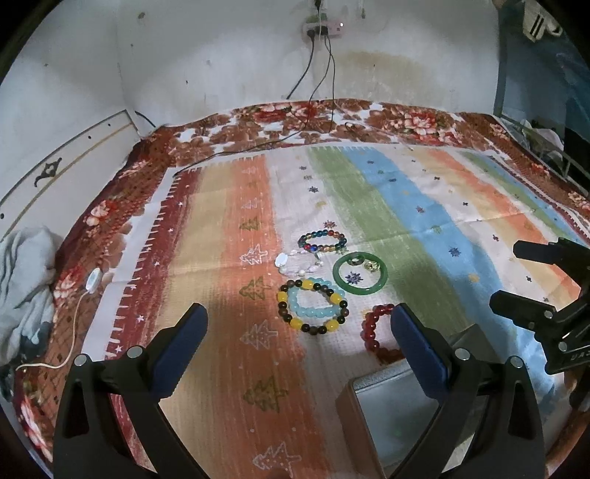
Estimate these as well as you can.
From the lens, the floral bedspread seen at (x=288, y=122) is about 0.803 meters away.
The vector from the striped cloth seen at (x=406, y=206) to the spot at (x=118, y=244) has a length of 0.589 meters.
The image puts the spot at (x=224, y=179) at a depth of 0.521 meters.
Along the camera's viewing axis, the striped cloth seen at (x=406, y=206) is 0.409 meters out.
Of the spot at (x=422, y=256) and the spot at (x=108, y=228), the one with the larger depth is the spot at (x=108, y=228).
